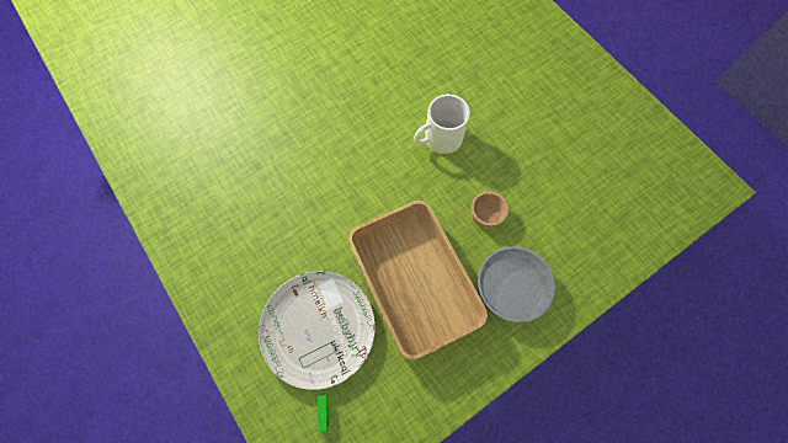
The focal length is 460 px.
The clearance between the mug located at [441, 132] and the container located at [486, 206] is 0.110 m.
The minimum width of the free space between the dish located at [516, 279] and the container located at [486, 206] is 0.045 m.
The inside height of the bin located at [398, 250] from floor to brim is 0.045 m.
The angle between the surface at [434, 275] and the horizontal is 0°.
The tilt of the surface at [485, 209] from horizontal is 0°.
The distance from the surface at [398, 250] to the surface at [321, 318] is 0.179 m.
